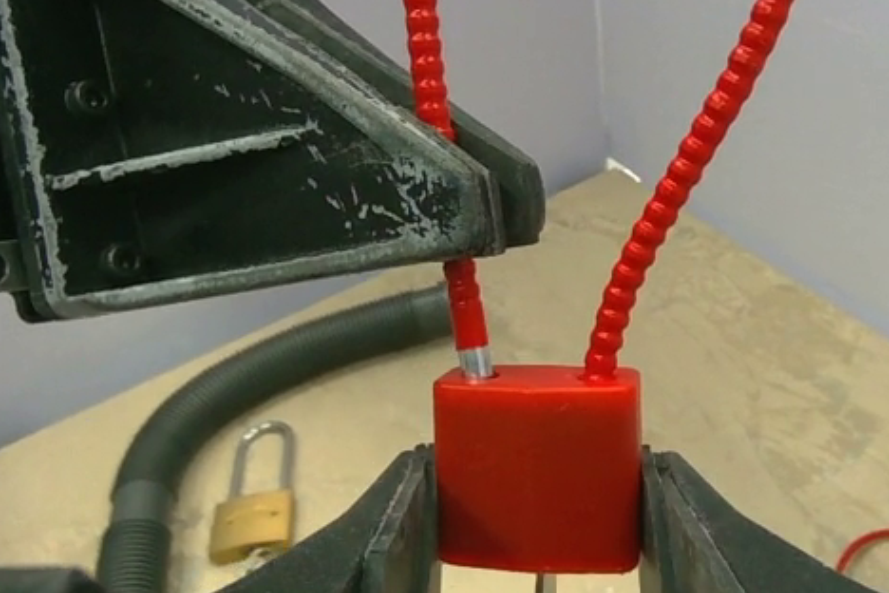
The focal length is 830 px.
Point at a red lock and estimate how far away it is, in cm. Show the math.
Location: (538, 428)
Opposite edges: (435, 469), (639, 469)
Size in the image = 639 - 435 = 204 px
Physical size ≈ 3.2 cm
Depth = focal length × physical size / size in the image = 830 × 3.2 / 204 = 13.0 cm
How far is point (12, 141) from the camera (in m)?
0.140
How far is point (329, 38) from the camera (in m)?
0.149
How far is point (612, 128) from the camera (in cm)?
94.3
